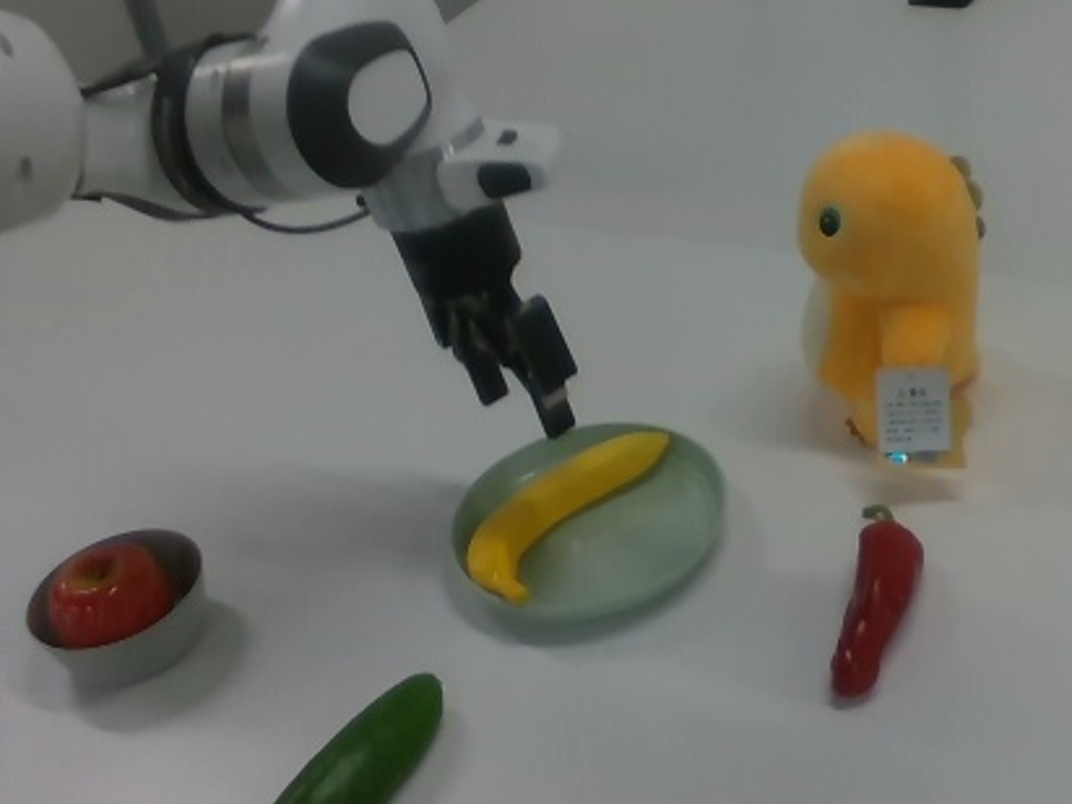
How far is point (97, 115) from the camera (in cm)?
86.4
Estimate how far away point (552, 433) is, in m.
1.048
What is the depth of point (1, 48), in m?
0.665
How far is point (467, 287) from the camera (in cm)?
100.7
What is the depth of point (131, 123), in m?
0.889
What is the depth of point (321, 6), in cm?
89.0
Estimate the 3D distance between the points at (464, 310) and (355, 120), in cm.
21.2
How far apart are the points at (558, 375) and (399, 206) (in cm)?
14.7
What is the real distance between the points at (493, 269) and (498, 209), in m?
0.039
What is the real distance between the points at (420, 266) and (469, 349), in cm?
11.6
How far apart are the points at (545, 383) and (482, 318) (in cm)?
6.6
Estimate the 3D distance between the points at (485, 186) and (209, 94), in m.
0.175
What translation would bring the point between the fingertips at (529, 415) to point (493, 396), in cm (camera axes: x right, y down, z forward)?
-3.0, -1.1, 3.0
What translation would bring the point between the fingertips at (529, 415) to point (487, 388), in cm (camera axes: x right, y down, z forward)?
-3.3, -1.7, 2.7
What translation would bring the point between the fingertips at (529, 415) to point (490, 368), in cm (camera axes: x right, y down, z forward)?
-3.1, -3.2, 2.5
